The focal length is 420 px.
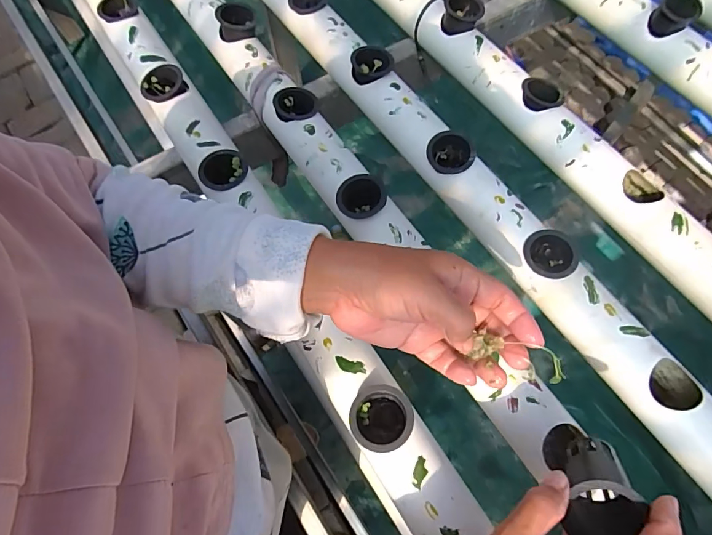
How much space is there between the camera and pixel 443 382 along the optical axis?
1.332m

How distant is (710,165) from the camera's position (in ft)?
4.399

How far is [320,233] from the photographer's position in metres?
0.274

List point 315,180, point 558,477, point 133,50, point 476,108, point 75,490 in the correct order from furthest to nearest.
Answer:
point 476,108, point 133,50, point 315,180, point 558,477, point 75,490

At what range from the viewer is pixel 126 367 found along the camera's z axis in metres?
0.217

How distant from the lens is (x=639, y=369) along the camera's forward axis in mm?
372

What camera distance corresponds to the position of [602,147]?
1.533ft

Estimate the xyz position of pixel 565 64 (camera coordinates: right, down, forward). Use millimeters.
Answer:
(926, -889, 1859)

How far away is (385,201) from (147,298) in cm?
24.5

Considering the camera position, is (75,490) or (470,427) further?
(470,427)

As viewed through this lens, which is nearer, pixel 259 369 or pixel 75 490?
pixel 75 490

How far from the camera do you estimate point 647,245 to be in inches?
17.42

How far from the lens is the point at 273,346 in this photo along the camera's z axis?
4.277ft

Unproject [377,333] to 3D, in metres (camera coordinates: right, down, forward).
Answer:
(0.014, 0.044, 0.281)

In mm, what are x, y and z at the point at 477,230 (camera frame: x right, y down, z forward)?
(131, -40, 454)

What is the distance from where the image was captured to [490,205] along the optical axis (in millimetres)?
443

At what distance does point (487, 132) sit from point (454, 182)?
1.270 meters

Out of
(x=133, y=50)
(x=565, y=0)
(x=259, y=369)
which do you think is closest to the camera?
(x=133, y=50)

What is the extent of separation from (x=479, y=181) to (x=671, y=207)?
195mm

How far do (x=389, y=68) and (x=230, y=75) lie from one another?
205 mm

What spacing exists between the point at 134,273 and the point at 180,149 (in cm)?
24.2

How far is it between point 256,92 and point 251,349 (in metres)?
0.781

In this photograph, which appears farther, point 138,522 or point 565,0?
point 565,0
